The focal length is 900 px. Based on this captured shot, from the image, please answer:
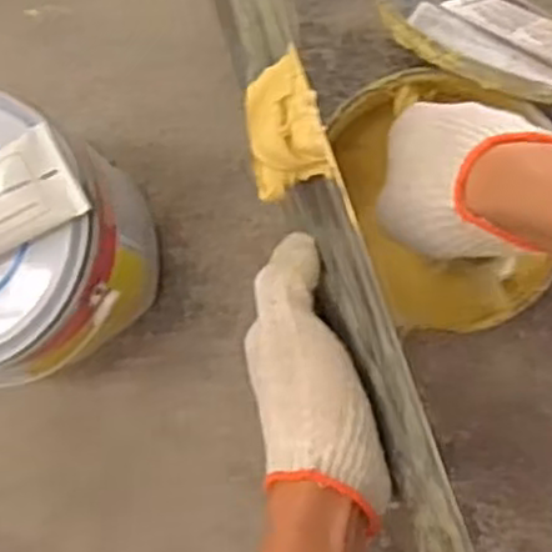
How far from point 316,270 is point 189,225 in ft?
0.666

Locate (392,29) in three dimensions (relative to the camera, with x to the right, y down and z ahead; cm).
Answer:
(6.9, -14.5, 52.2)

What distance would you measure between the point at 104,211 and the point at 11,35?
0.222m

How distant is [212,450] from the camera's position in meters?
0.615

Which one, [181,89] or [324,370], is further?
[181,89]

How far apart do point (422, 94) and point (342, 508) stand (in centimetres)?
26.8

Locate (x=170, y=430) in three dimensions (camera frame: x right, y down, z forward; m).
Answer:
(-0.071, 0.104, 0.616)

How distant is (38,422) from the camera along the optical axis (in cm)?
61.1

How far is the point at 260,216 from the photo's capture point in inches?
24.35

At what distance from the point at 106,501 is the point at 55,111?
0.271m

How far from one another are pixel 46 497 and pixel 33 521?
0.058 ft

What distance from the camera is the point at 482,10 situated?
22.84 inches

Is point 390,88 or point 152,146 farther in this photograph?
point 152,146

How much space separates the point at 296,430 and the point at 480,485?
0.243 meters

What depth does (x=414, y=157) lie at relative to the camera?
0.421m

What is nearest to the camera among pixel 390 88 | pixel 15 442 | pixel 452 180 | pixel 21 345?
pixel 452 180

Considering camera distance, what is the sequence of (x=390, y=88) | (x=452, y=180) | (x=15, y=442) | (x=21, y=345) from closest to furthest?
1. (x=452, y=180)
2. (x=21, y=345)
3. (x=390, y=88)
4. (x=15, y=442)

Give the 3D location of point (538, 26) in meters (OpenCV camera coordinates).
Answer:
(0.167, -0.158, 0.561)

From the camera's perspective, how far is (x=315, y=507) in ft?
1.310

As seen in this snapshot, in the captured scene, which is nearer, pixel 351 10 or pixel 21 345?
pixel 21 345

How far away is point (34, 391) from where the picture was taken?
0.610 metres

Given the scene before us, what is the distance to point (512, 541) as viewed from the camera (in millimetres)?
601

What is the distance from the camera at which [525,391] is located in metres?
0.607
